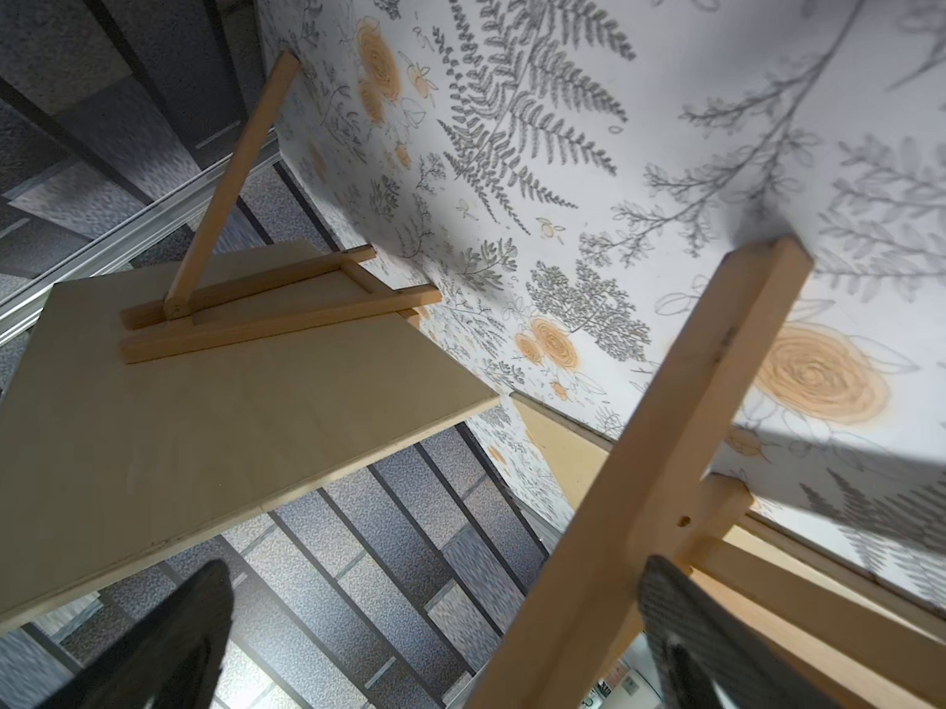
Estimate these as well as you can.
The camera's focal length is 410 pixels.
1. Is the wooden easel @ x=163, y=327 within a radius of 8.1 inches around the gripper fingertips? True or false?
false
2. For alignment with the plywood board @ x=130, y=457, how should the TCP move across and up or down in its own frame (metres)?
left 0.176 metres and down 0.072 metres
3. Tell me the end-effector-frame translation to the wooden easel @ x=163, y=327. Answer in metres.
left 0.238 metres, down 0.060 metres and forward 0.264 metres
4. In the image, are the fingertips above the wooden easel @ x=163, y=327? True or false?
false
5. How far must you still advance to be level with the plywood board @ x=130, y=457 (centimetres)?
12.1 centimetres
